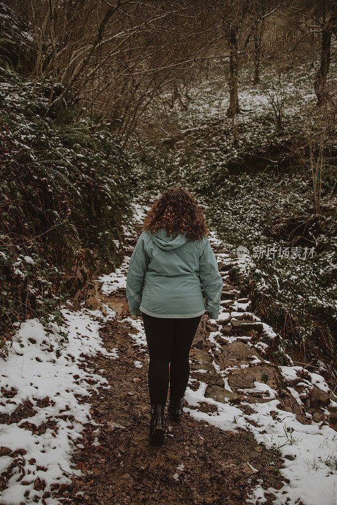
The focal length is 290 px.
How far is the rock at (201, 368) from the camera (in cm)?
385.4
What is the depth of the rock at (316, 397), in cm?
374.0
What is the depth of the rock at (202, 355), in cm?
410.5
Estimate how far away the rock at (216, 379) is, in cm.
363.1
